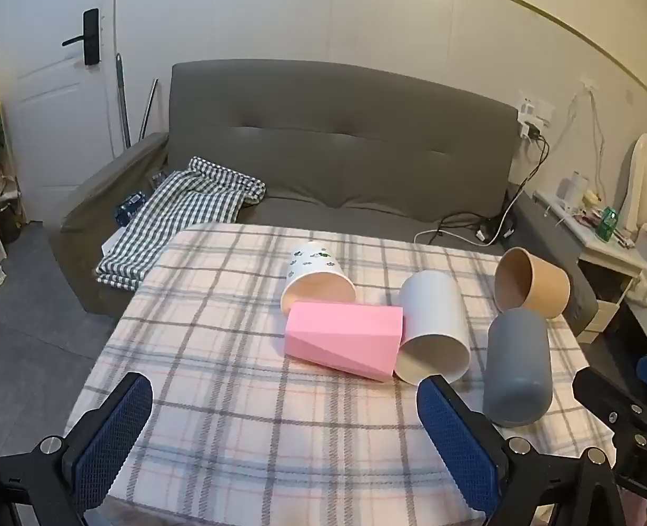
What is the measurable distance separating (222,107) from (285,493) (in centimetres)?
101.3

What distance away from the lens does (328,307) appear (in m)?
0.27

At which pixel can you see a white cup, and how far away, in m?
[435, 327], 0.251 m

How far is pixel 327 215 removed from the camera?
0.96 metres

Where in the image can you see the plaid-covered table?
(243, 425)

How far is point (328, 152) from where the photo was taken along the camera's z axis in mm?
953

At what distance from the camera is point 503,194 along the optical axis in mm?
965

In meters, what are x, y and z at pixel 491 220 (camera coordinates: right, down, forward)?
(0.574, -0.150, 0.993)

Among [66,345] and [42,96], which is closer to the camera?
[66,345]

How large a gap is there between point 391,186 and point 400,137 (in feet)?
0.52

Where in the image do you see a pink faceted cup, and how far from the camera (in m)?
(343,340), 0.255 m

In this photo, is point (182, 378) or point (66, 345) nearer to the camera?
point (182, 378)

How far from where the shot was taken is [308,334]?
0.852 feet

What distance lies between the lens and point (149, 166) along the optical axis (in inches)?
36.09

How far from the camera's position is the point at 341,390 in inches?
10.51

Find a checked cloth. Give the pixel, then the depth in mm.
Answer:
[185,209], 785 mm

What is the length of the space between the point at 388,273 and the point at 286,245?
0.14m

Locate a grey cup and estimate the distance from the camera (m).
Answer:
(519, 367), 0.233 m

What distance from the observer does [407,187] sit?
3.226ft

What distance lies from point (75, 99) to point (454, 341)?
1.54 m

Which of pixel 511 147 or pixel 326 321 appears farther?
pixel 511 147

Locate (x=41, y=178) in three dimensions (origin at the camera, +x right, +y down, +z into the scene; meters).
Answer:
(-1.420, -0.478, 1.156)

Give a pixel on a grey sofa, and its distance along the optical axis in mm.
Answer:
(338,146), 941 mm
